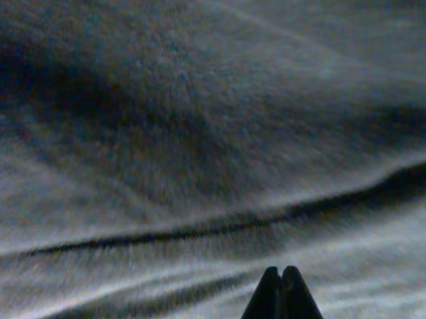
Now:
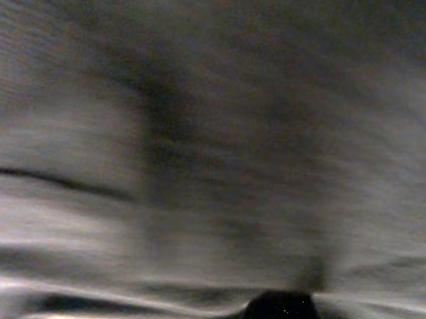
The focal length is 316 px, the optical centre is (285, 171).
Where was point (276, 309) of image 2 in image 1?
on the gripper
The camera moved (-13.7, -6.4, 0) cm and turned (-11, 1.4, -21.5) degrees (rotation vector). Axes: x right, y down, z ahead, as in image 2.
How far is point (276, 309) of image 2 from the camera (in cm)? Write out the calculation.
Same point in image 1: it moves with the camera, so can't triangulate
Estimated depth: about 6.8 cm
